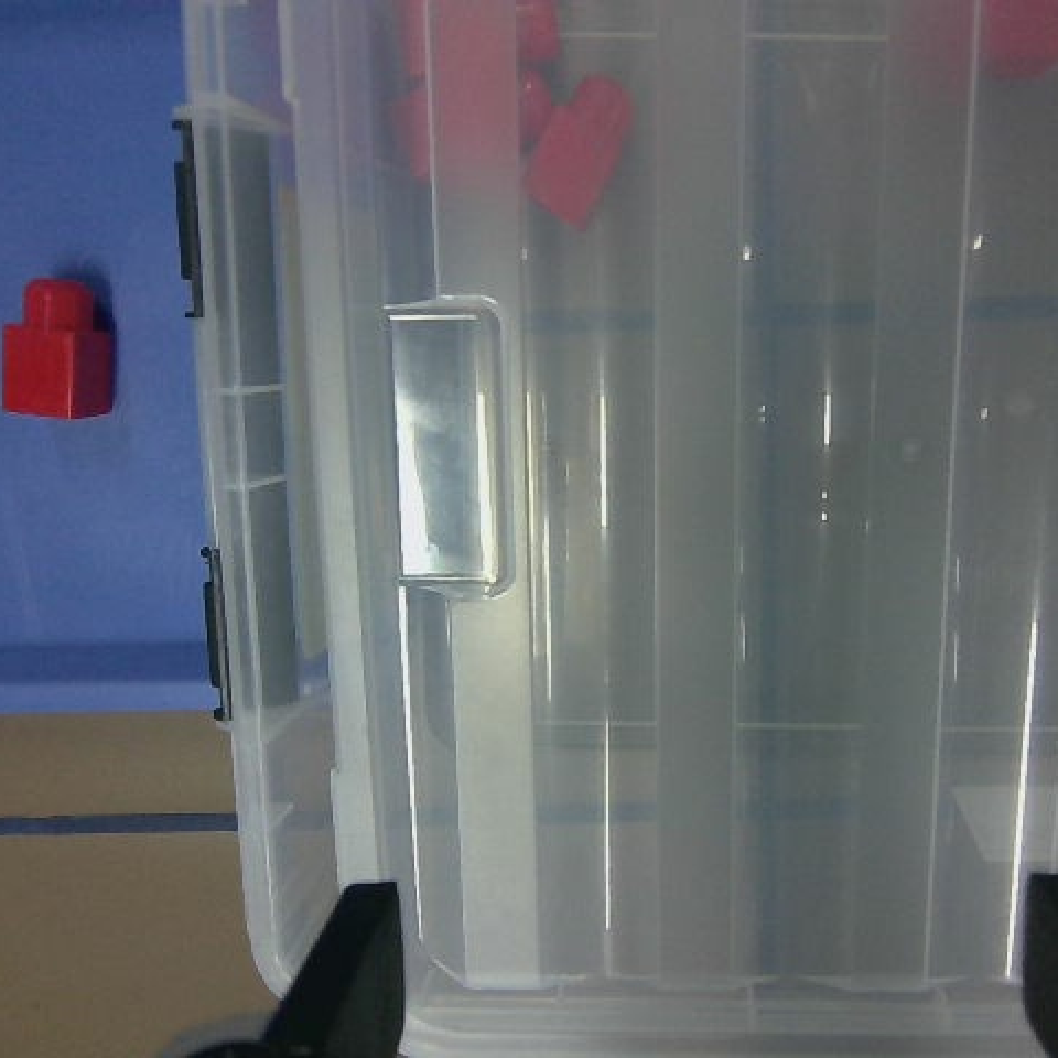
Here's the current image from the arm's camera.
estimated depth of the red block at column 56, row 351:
42.6cm
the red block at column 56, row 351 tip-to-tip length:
5.7cm
